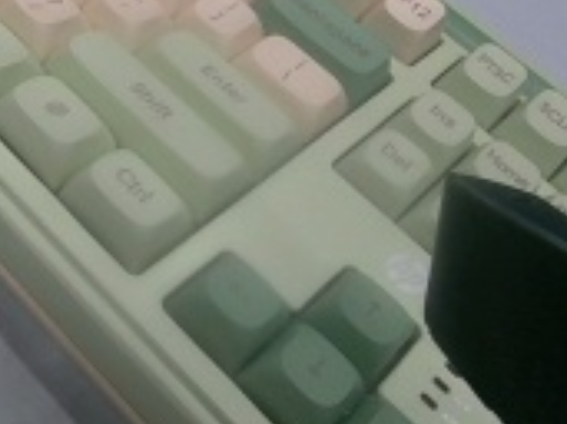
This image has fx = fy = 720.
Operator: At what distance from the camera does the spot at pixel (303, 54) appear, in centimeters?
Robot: Roughly 17.9 cm.
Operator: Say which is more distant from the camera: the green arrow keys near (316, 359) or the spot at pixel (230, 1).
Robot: The spot at pixel (230, 1).
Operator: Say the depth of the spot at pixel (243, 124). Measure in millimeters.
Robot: Roughly 159 mm.
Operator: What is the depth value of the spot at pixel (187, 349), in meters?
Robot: Roughly 0.131 m.
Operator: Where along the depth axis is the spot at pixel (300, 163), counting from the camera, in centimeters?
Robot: Roughly 16.7 cm.
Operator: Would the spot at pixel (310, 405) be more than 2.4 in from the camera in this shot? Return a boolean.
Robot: True
